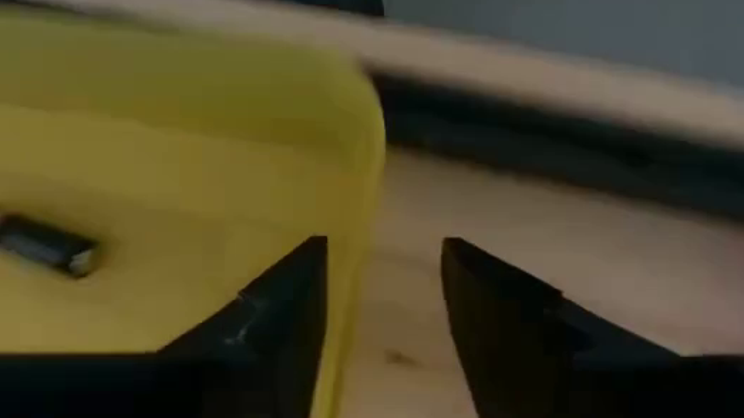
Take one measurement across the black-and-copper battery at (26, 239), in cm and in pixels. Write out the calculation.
True size ≈ 1.3 cm
Endpoints: (21, 255), (33, 219)
Size in pixels = sqrt((33 - 21)^2 + (255 - 219)^2) = 38 px
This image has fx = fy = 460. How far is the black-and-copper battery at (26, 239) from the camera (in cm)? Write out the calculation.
Distance = focal length * true size / size in pixels = 460 * 1.3 / 38 = 15.7 cm
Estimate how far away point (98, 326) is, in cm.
15.8
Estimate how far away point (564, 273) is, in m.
0.141
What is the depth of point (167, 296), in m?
0.156
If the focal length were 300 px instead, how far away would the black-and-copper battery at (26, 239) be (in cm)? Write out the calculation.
Distance = focal length * true size / size in pixels = 300 * 1.3 / 38 = 10.3 cm
